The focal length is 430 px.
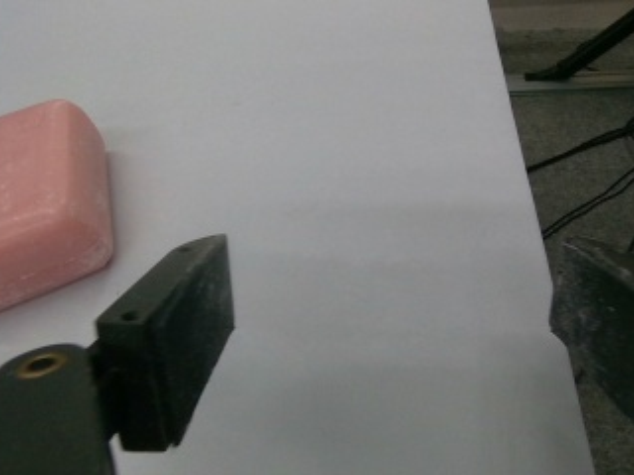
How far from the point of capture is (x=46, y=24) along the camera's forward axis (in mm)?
307

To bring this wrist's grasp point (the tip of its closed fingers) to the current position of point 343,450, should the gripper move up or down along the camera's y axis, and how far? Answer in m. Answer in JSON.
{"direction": "down", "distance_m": 0.045}

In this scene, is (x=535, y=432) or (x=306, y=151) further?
(x=306, y=151)

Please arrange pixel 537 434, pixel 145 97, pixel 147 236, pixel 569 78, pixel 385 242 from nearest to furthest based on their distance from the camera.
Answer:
pixel 537 434 → pixel 385 242 → pixel 147 236 → pixel 145 97 → pixel 569 78

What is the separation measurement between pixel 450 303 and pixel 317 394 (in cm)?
4.5

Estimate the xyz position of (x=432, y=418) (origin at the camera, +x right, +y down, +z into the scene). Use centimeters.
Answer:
(2.9, 4.5, 10.3)

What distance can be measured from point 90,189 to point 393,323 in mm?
113

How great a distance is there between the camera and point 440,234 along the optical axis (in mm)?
135

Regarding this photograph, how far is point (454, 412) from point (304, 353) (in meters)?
0.043

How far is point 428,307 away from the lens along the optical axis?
0.121 meters

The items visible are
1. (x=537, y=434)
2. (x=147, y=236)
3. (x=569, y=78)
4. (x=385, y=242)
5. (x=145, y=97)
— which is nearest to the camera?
(x=537, y=434)

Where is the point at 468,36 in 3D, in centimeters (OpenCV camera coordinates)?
(7.3, -9.7, 20.1)

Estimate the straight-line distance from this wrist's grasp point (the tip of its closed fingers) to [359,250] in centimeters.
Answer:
2.8

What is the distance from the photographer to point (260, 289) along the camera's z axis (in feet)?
0.448

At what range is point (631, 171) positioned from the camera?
790mm

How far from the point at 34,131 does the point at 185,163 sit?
5.1 cm

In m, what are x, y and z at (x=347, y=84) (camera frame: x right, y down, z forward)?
(0.014, -0.070, 0.195)

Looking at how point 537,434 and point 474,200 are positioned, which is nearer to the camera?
point 537,434

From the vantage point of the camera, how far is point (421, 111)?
174 millimetres

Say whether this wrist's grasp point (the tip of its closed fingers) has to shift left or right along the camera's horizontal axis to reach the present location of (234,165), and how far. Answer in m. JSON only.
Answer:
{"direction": "left", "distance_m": 0.052}

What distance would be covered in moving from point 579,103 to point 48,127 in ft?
3.481

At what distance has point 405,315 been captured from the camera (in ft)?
0.397

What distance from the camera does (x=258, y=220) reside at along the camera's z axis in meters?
0.154

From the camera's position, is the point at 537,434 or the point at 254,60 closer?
the point at 537,434

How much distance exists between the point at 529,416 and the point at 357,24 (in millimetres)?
204

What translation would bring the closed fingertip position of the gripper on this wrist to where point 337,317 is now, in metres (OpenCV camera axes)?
(-0.013, 0.017, 0.014)

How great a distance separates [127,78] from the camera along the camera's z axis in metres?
0.236
